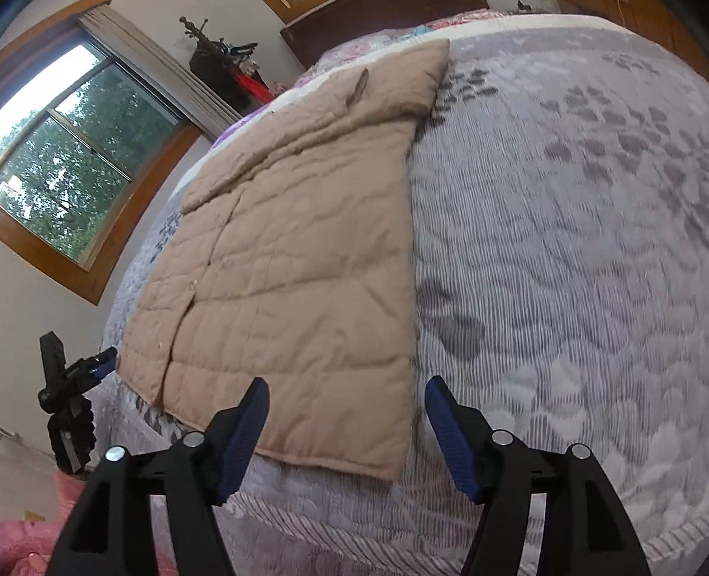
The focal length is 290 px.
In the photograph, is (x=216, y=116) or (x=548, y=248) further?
(x=216, y=116)

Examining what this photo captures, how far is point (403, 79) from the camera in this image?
27.4cm

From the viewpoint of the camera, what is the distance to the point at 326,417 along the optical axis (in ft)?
0.459

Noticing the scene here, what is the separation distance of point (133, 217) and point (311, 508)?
189.4 centimetres

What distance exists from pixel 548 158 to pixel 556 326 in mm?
133

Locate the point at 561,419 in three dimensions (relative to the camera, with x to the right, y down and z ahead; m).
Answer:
(0.098, 0.060, 0.100)

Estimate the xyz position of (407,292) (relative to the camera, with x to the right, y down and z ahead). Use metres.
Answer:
(0.028, 0.002, 0.150)

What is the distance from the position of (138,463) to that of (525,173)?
0.864ft

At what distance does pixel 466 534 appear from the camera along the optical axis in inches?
3.50

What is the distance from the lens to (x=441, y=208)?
20.0 centimetres

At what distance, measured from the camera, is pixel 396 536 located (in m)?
0.103

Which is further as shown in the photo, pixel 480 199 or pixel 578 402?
pixel 480 199

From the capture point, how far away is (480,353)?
14.1 cm

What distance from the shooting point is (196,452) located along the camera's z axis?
0.063 m

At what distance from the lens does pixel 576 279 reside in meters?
0.125

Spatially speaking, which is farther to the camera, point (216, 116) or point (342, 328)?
point (216, 116)

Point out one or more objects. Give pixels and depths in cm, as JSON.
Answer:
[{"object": "jacket", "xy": [299, 267], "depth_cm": 20.6}]

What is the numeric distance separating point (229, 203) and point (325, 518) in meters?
0.362
